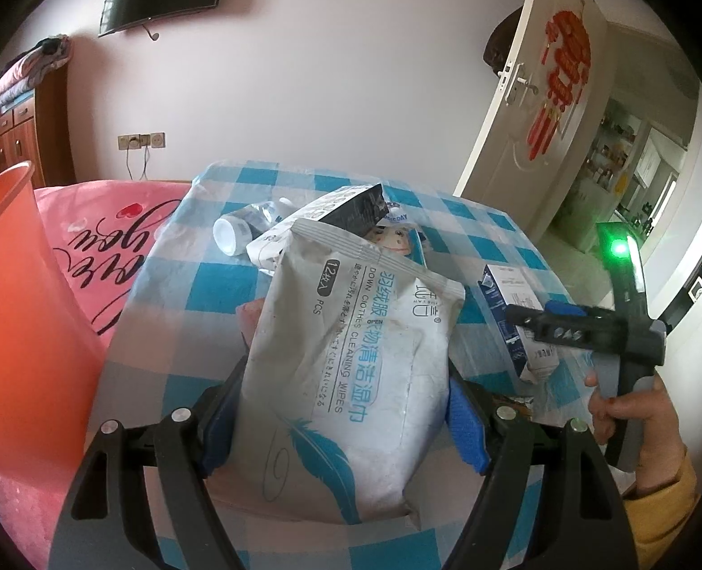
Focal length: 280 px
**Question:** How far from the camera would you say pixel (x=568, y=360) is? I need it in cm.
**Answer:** Looks like 26 centimeters.

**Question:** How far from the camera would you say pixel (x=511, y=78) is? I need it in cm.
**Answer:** About 72 centimeters.

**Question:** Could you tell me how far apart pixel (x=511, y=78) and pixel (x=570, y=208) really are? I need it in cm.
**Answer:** Somewhere around 289 centimeters.

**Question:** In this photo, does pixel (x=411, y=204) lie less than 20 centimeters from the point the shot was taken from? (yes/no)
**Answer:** No

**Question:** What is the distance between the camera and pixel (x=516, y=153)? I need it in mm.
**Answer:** It's about 1028 millimeters away.

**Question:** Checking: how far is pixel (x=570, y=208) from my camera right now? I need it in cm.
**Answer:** 261 centimeters.

